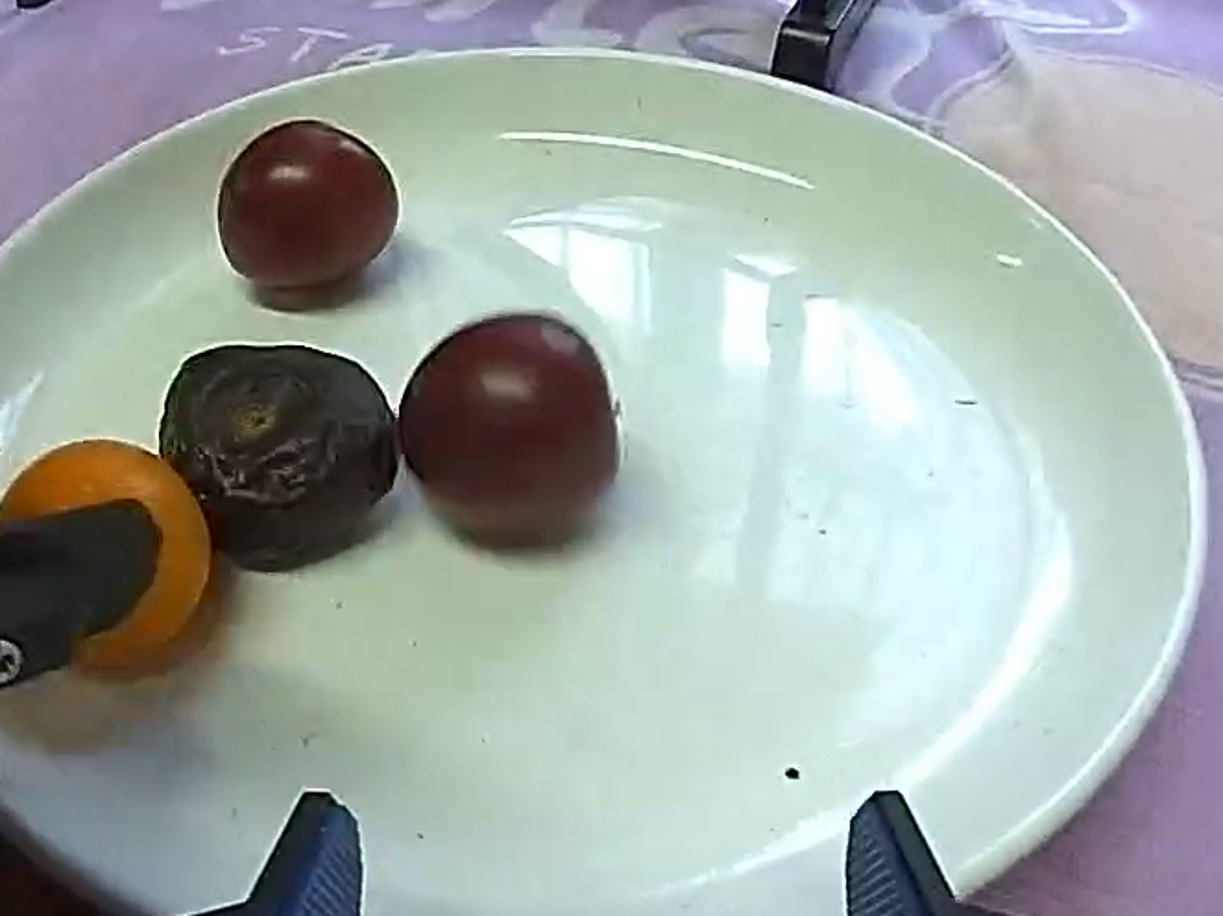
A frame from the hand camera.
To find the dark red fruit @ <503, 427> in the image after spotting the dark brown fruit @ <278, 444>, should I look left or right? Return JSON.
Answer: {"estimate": "right"}
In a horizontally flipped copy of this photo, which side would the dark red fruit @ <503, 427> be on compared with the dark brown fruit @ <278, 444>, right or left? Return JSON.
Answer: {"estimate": "left"}
